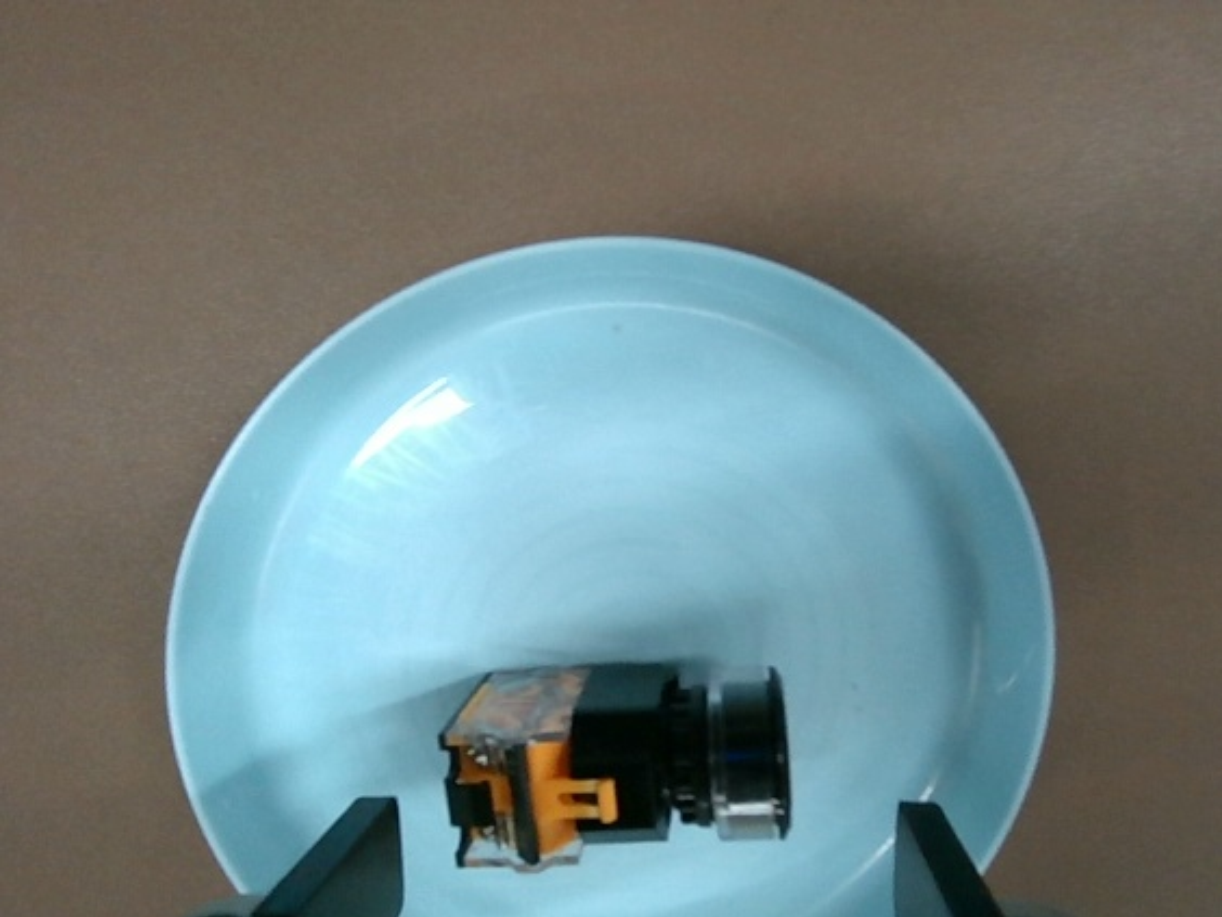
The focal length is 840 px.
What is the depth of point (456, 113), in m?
0.169
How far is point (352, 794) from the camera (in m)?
0.189
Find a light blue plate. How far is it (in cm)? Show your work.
Position in the image: (607, 391)
Edge pixels: (167, 639), (1054, 639)
Span in the image = 1054 - 167 = 887 px
Actual span: about 18.4 cm
Distance from the camera = focal length * actual span / span in the image = 840 * 18.4 / 887 = 17.4 cm
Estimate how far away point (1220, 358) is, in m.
0.195
